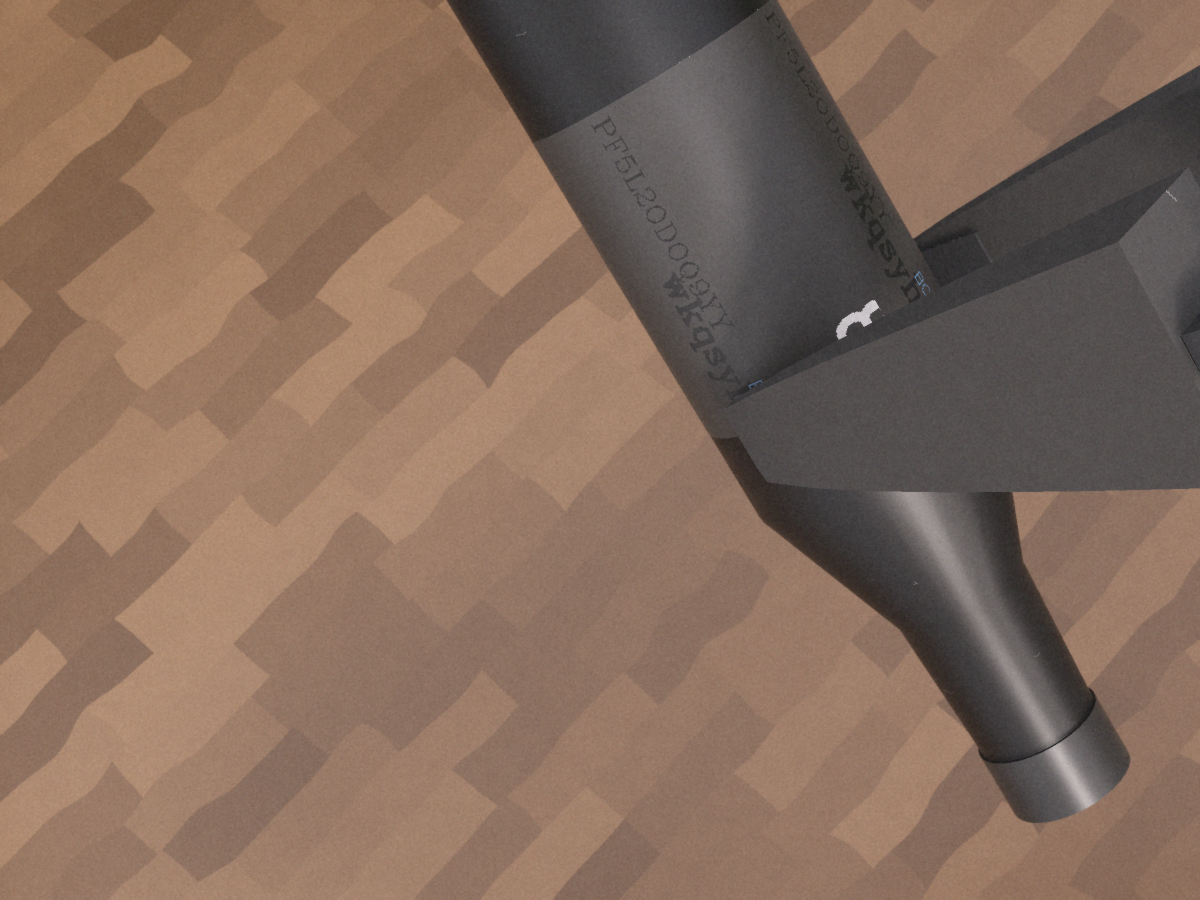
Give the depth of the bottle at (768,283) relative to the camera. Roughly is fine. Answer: 423 mm
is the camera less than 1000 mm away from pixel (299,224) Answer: no
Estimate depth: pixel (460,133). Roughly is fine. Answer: 1737 mm
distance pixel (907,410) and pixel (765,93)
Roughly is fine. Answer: 77 mm
